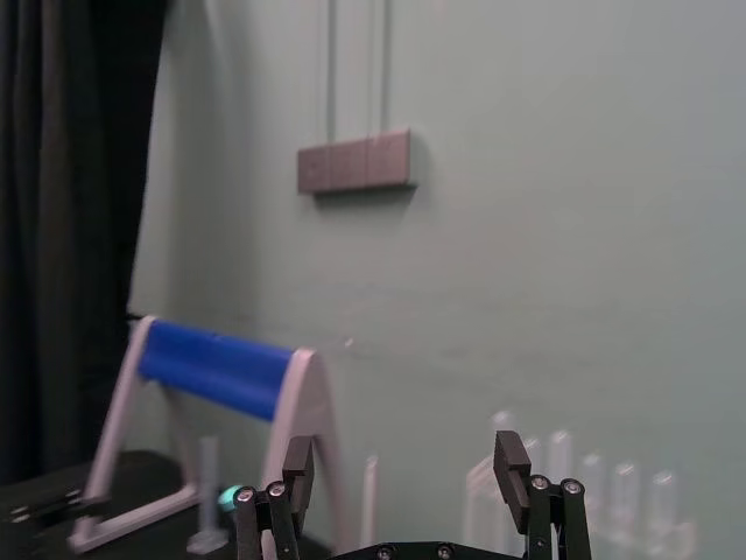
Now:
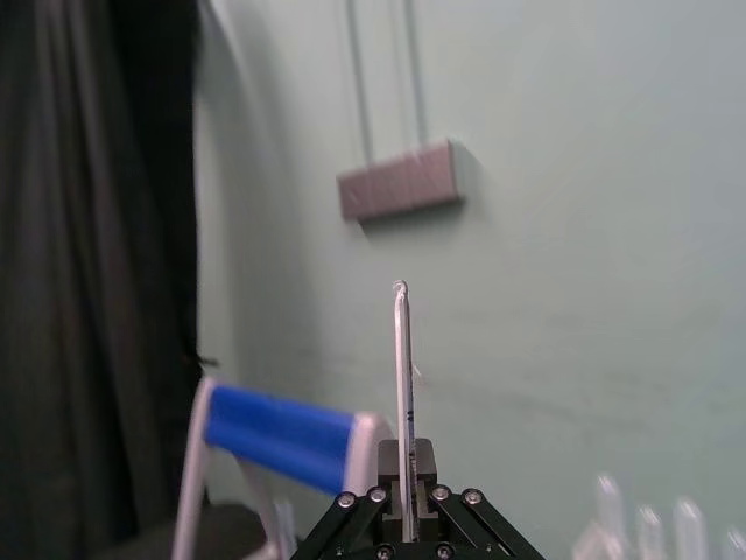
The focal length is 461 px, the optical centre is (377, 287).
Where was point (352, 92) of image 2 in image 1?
[323, 71]
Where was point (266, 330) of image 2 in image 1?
[204, 293]
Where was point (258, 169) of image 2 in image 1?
[218, 132]
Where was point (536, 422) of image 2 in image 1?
[452, 396]
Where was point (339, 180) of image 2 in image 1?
[299, 154]
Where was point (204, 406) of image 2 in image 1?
[141, 338]
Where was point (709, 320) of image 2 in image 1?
[605, 315]
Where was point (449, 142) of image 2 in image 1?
[408, 133]
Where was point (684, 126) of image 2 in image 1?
[607, 148]
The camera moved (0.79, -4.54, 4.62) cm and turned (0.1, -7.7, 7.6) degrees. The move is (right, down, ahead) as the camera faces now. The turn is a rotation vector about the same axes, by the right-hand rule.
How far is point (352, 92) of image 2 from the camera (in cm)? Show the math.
In image 1: (323, 71)
Lens distortion: small
With the camera's turn undone = (323, 71) rotated by (-0.1, 7.7, -7.6) degrees = (357, 79)
Disparity in y = 79 - 92 = -13 px
Pixels from centre = 79 - 287 = -208 px
Depth = (focal length · move down - pixels from centre · move ahead) / disparity = (461 · (-4.54) - (-208) · 4.62) / (-13) = (-2092.94 - (-960.96)) / (-13) = -1131.98 / (-13) = 87.1 cm
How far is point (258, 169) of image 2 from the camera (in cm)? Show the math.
In image 1: (218, 132)
Lens distortion: small
With the camera's turn undone = (218, 132) rotated by (-0.1, 7.7, -7.6) degrees = (267, 156)
Disparity in y = 156 - 169 = -13 px
Pixels from centre = 156 - 287 = -131 px
Depth = (focal length · move down - pixels from centre · move ahead) / disparity = (461 · (-4.54) - (-131) · 4.62) / (-13) = (-2092.94 - (-605.22)) / (-13) = -1487.72 / (-13) = 114.4 cm
